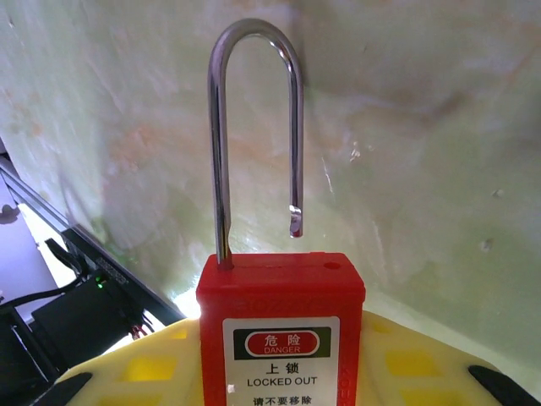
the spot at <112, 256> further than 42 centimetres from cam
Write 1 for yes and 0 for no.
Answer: 0
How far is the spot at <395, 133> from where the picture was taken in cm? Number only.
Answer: 7.9
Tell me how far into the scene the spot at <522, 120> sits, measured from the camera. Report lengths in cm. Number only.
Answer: 6.2
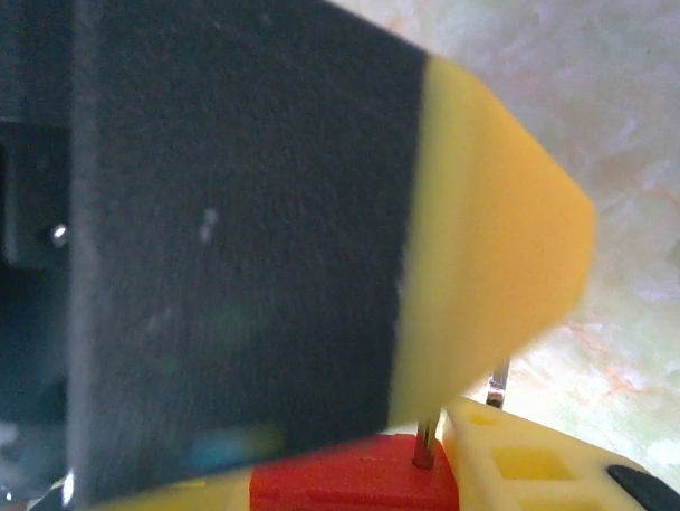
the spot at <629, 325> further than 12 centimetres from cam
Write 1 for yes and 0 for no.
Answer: 1
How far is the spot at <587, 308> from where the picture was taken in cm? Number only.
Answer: 16.3
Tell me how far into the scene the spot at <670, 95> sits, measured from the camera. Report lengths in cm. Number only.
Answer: 15.0
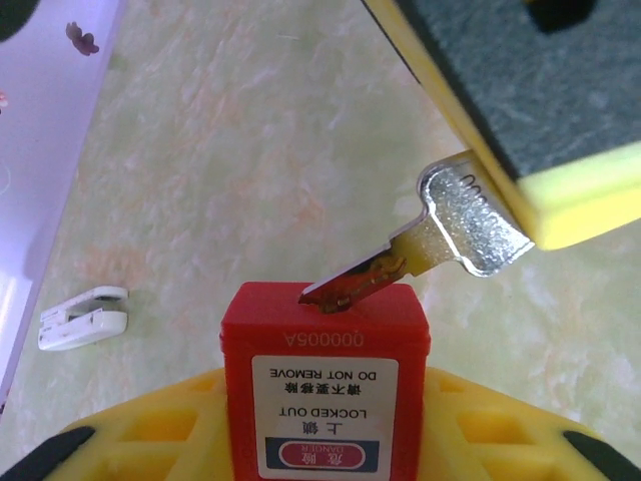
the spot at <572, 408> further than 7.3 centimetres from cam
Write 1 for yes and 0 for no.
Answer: 1
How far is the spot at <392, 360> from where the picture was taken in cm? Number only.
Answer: 7.0
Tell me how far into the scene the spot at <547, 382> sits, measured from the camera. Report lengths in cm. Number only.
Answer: 17.7
